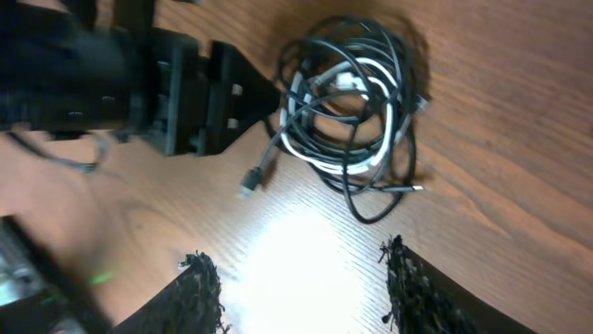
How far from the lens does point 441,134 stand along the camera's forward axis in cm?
24.7

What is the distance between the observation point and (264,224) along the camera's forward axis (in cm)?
31.6

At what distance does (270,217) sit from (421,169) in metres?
0.153

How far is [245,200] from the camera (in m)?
0.325

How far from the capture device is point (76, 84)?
0.451 ft

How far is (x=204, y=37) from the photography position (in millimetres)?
343

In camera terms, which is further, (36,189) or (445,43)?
(36,189)

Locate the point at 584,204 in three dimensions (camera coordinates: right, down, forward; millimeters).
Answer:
(205, 27, 211)

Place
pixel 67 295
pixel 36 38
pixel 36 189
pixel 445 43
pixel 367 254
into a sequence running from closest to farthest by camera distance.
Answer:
pixel 36 38 → pixel 445 43 → pixel 367 254 → pixel 67 295 → pixel 36 189

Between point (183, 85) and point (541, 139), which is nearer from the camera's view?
point (183, 85)

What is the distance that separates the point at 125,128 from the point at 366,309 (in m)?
0.246

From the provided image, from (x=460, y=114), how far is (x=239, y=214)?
23.3 cm

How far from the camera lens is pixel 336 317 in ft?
0.936

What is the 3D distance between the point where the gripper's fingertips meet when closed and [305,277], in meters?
0.218

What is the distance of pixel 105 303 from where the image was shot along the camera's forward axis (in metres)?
0.424

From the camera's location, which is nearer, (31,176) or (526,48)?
(526,48)

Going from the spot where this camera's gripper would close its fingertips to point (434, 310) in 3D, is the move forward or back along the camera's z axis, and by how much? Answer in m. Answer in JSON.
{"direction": "back", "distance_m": 0.030}

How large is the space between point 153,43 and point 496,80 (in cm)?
24.4

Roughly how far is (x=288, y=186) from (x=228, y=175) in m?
0.074

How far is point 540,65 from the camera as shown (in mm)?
219

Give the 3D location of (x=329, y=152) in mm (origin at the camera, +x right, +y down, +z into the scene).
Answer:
(33, -12, 278)

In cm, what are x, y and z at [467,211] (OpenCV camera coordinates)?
(14.0, 3.6, 24.0)

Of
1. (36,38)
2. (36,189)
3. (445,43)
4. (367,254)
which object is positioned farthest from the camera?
(36,189)

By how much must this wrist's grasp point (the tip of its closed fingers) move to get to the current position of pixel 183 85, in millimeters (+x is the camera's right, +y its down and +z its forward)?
(-58, -77, 65)

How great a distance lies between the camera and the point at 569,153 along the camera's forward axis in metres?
0.214

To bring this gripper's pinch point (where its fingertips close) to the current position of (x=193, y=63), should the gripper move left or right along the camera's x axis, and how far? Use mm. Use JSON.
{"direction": "left", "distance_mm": 54}

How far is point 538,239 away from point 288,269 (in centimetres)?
21.1
